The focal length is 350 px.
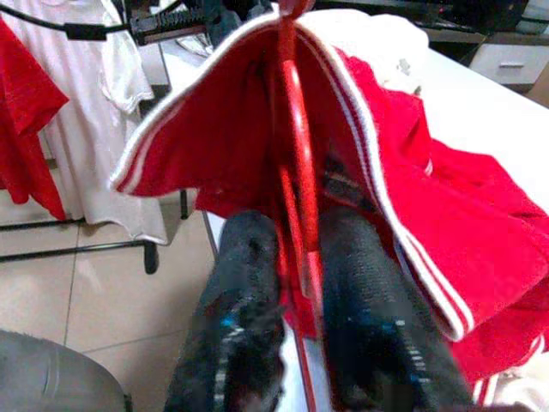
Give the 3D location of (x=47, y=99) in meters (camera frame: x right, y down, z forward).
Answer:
(-0.515, -0.228, 0.764)

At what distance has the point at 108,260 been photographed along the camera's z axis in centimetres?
107.3

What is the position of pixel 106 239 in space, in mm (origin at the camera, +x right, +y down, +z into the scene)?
(-571, 129, 1143)

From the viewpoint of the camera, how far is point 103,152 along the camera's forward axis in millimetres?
947

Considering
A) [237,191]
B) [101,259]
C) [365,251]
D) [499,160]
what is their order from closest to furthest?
1. [365,251]
2. [237,191]
3. [499,160]
4. [101,259]

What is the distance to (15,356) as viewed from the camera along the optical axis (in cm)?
34.3

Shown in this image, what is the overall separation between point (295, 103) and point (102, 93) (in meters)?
0.92

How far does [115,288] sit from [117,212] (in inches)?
9.80

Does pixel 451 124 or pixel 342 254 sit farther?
pixel 451 124

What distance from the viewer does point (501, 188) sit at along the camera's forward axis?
33.2cm

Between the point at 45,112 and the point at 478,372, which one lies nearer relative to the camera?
the point at 478,372

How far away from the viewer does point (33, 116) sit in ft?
2.51

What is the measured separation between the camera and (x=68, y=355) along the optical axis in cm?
40.8

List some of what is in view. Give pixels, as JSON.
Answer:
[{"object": "red hanger", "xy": [296, 180]}]

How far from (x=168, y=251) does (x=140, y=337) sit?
0.30m

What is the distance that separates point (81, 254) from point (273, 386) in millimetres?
1198

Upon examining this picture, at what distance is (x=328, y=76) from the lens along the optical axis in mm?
80

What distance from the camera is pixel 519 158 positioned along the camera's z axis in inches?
19.19
